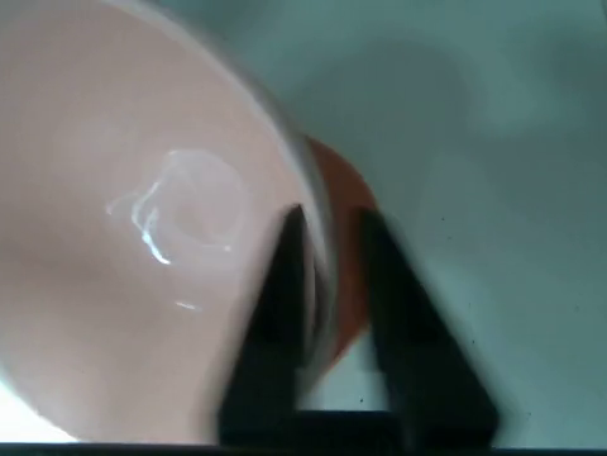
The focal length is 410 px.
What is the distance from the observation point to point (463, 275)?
228 mm

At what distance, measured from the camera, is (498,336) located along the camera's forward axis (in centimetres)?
20.7

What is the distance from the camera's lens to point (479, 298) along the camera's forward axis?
22.0cm

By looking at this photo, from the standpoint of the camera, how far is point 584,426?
18.0 cm

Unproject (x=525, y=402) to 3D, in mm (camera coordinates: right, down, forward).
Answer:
(100, 79, 188)

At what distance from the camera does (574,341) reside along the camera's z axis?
204mm

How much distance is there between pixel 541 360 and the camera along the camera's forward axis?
0.652 ft

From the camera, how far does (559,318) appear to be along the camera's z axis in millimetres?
211

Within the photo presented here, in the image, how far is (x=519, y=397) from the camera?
189 millimetres

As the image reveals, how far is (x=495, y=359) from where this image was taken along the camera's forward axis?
0.200 metres

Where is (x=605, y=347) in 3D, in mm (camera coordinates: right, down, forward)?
(146, 58, 201)
